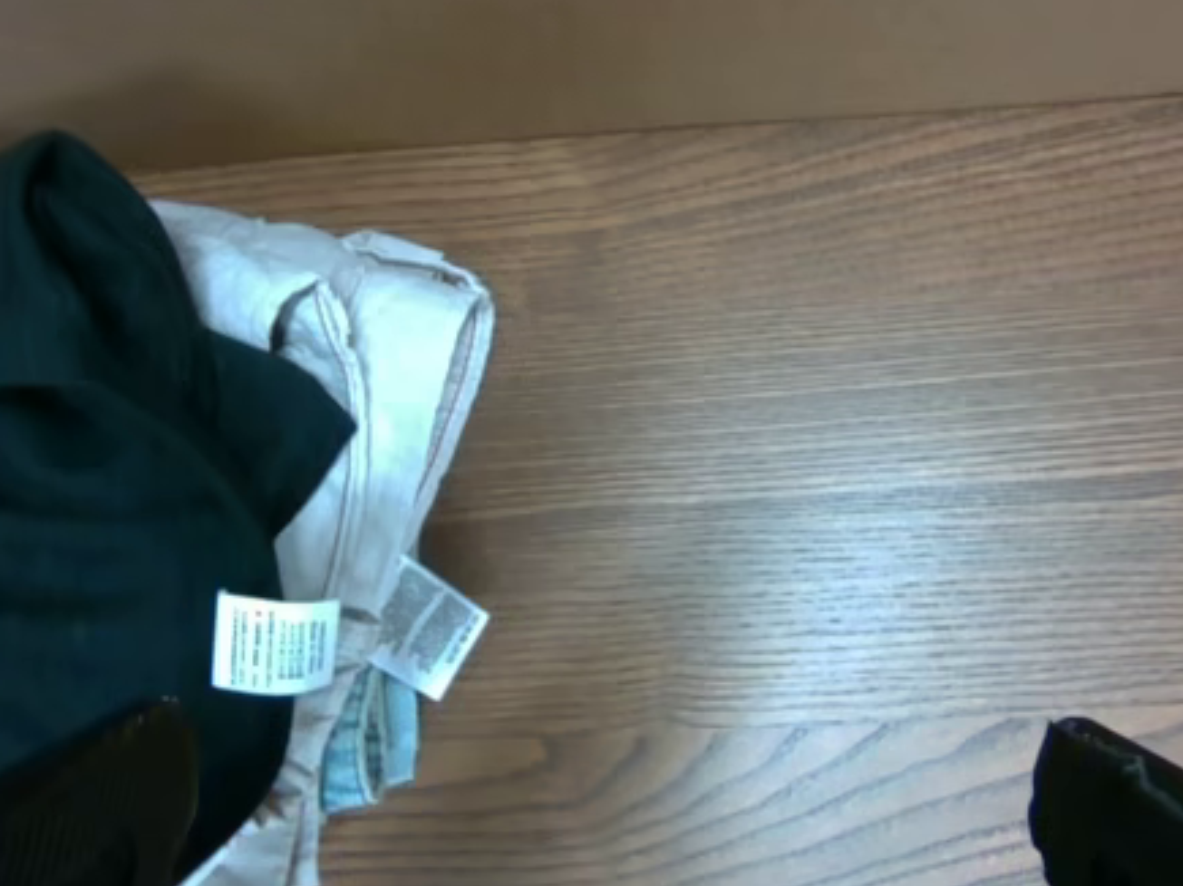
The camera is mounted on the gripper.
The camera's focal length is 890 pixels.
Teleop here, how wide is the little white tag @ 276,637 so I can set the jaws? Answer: about 0.030 m
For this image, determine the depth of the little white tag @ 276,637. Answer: about 0.236 m
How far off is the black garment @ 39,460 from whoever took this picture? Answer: about 0.223 m
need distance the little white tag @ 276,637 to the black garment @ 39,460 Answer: about 0.074 m
